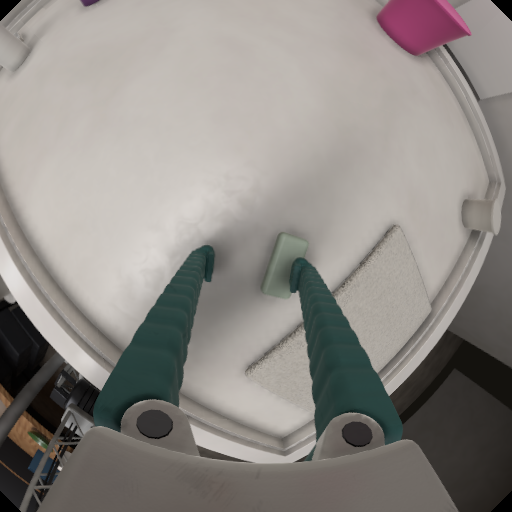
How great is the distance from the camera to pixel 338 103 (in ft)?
0.96

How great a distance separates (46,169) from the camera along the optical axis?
0.23 metres

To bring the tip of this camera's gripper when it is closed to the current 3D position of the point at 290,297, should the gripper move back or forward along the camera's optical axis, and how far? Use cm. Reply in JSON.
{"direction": "forward", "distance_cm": 4.4}

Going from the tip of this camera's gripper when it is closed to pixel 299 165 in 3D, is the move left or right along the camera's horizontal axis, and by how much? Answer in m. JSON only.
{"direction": "right", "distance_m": 0.074}

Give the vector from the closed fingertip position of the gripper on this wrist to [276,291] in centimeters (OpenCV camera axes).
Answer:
(3.6, 3.7, 1.2)

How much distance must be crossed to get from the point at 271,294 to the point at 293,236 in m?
0.09

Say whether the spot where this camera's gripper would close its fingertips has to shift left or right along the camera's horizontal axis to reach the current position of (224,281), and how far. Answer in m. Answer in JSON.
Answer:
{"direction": "left", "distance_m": 0.044}

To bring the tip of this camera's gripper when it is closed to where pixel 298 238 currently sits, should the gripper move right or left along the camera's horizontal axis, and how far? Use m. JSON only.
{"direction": "right", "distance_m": 0.068}

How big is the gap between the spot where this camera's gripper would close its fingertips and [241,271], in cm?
2.8

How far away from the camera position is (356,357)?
8.1cm

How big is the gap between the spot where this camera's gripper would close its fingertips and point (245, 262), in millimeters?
24

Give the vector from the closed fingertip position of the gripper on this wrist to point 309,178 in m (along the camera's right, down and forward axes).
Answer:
(0.091, -0.142, 0.010)

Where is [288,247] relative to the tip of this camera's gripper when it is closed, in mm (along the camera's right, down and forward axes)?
(52, -30, 1)

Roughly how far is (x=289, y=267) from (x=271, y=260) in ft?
0.10

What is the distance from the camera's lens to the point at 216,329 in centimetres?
33.6

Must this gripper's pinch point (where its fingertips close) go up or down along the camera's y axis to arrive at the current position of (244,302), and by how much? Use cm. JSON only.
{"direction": "down", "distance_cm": 5.8}

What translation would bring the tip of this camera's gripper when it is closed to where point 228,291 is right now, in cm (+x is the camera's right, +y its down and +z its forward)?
(-3.9, 3.9, 2.4)

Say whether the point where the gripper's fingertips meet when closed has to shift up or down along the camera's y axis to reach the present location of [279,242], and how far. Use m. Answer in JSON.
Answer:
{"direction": "up", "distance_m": 0.037}

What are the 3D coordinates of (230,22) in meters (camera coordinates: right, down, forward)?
(-0.050, -0.461, 0.223)

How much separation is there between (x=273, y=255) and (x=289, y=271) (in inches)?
1.36
